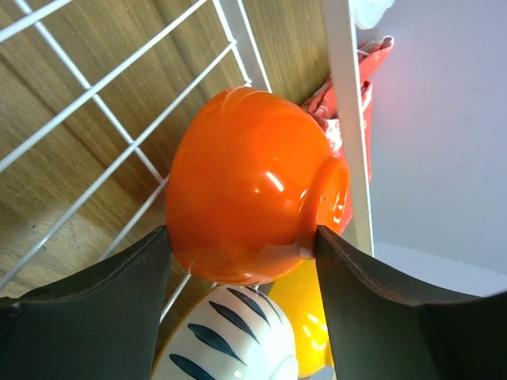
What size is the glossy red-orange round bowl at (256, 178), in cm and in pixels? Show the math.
Actual span ≈ 9.0 cm
Edges: (237, 283), (276, 96)
Span in the image = √((276 − 237)² + (283 − 96)²) = 191 px
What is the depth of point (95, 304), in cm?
7.4
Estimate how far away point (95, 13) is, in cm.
15.1
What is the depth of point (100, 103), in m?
0.118
